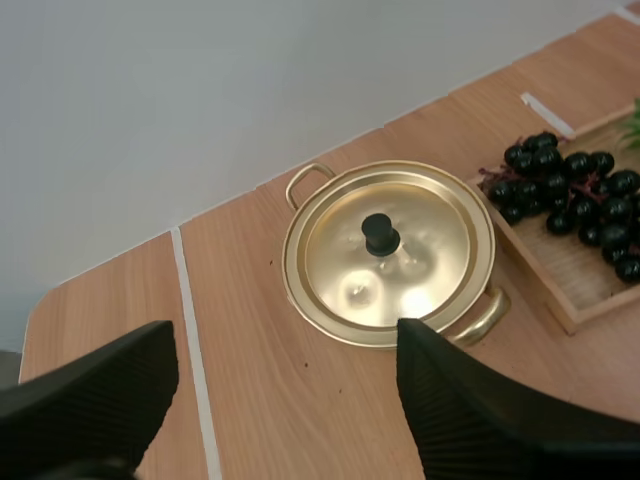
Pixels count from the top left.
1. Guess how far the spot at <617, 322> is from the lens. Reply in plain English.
It's about 30.3 centimetres away.
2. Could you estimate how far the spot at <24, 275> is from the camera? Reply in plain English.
About 47.6 centimetres from the camera.
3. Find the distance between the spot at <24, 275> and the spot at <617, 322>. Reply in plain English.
It's about 62.4 centimetres.
